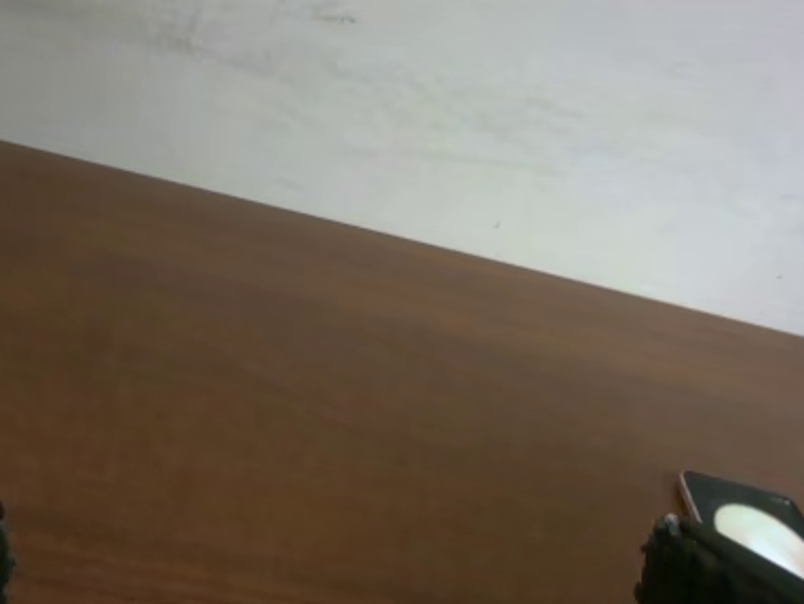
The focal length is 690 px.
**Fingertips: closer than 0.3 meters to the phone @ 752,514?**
no

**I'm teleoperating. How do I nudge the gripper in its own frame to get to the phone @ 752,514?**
0.236 meters to the right, 0.205 meters down, 0.226 meters forward

